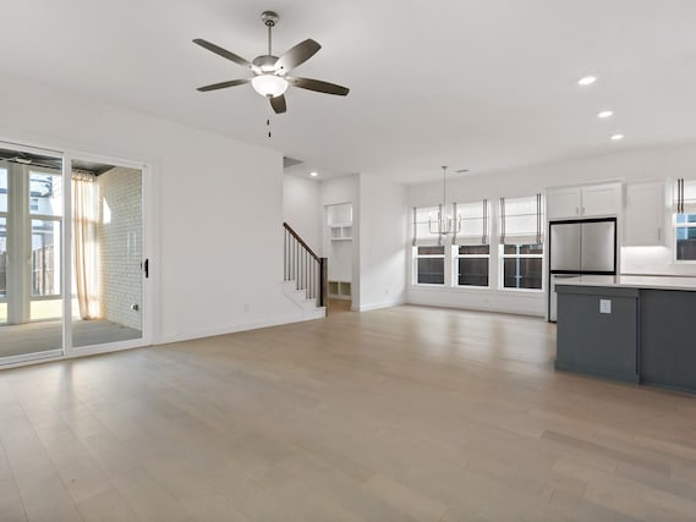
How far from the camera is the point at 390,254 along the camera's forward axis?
923 cm

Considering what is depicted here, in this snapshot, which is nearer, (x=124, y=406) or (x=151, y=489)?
(x=151, y=489)

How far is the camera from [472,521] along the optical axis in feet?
5.63

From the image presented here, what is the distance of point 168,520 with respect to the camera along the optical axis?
1704mm

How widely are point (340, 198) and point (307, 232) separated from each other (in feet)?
4.11

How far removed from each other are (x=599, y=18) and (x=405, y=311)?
6264 millimetres

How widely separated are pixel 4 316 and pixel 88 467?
3329 mm

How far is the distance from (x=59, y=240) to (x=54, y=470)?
3.22 meters

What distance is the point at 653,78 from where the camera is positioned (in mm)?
3934

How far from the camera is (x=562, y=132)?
5622 millimetres

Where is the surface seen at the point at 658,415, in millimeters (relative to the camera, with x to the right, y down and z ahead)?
(2414, 1199, 2943)

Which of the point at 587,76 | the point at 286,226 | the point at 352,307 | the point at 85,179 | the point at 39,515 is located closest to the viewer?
the point at 39,515

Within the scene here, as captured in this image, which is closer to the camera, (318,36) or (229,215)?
(318,36)

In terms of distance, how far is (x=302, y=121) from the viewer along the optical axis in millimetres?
5174

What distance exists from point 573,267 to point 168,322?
22.6 feet

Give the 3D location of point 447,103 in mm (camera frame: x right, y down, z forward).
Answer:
(1198, -1916, 4551)

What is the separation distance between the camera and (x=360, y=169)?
800 cm

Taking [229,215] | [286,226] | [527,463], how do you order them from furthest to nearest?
[286,226]
[229,215]
[527,463]

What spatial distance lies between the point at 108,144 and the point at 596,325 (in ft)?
19.6

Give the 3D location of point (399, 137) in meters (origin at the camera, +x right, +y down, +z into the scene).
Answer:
(0.80, -1.93, 5.86)

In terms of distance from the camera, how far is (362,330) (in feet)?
20.3

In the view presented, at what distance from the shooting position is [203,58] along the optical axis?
3.48 m

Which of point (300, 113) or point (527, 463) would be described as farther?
point (300, 113)
